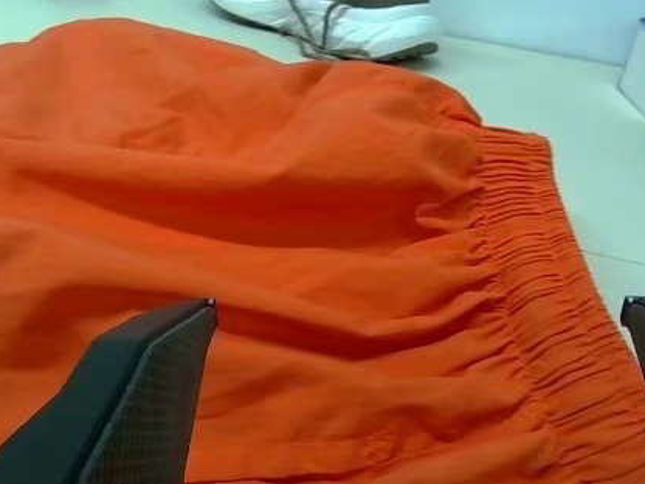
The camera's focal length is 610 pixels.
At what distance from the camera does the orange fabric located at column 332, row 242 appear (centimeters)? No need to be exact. 22 cm
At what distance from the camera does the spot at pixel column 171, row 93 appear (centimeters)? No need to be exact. 27 cm
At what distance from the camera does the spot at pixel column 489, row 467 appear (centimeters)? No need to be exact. 14 cm
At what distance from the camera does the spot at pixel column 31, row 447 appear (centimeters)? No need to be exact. 6 cm
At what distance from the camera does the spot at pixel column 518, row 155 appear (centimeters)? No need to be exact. 25 cm
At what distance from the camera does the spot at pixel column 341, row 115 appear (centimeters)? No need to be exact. 24 cm
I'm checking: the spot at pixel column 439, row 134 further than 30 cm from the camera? no
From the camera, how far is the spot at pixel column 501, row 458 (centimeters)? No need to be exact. 15 cm
